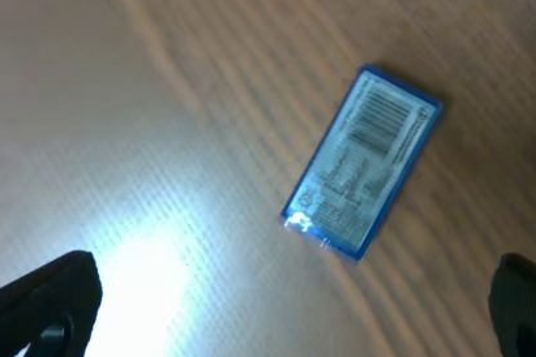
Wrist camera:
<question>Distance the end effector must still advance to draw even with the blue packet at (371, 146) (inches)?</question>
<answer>3.6 in</answer>
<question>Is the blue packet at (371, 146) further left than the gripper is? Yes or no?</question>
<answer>No</answer>
